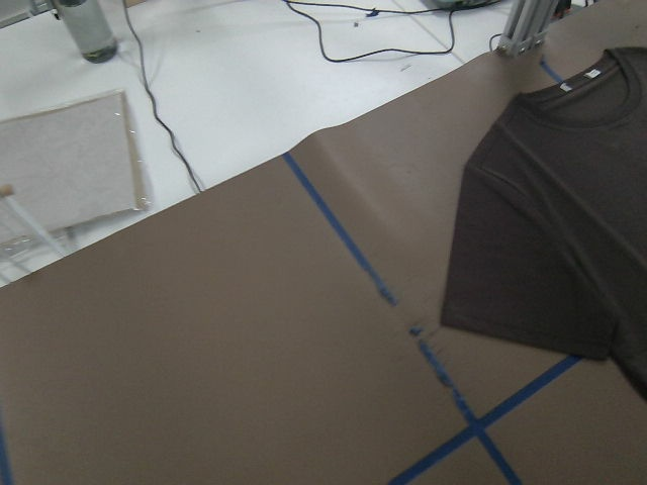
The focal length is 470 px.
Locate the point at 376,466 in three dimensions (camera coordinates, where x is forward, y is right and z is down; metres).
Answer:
(0.438, 0.049, 0.206)

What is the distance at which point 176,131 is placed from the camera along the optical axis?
2.603ft

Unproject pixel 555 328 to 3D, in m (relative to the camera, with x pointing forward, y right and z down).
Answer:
(0.497, 0.245, 0.088)

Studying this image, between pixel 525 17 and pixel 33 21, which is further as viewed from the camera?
pixel 33 21

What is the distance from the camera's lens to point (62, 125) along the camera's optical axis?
80.1cm

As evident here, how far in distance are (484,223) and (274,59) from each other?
0.53 m

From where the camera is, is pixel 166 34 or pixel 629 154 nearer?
pixel 629 154

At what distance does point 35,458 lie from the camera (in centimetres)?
45.2

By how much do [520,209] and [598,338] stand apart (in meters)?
0.17

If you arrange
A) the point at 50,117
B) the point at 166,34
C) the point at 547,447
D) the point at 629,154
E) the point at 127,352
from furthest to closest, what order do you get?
the point at 166,34 > the point at 50,117 > the point at 629,154 > the point at 127,352 > the point at 547,447

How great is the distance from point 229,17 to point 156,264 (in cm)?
61.8

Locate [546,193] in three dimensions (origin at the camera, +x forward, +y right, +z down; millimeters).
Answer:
(581, 275, -64)

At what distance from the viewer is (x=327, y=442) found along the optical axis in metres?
0.45

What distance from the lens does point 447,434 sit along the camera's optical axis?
1.475ft

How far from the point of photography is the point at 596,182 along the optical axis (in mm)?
587

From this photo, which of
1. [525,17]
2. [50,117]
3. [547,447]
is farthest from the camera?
[50,117]

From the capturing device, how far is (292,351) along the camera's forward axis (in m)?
0.50

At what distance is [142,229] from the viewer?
57.7cm

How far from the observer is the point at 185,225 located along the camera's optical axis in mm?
577

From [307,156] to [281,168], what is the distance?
3.9cm

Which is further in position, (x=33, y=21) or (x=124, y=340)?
(x=33, y=21)

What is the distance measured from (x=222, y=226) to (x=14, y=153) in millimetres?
455

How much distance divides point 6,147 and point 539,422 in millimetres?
875
